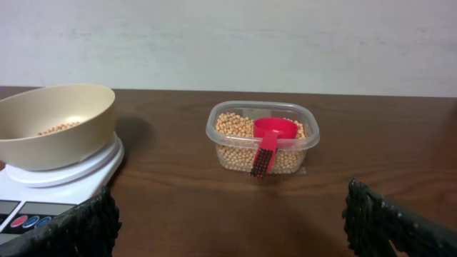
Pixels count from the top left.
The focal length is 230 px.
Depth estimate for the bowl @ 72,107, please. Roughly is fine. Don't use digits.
Thirty-eight centimetres.

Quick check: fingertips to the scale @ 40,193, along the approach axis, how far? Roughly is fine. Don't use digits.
Fifteen centimetres.

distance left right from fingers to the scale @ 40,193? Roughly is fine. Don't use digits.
Twenty-three centimetres left.

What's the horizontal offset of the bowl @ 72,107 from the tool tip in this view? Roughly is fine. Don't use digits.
Twenty-six centimetres left.

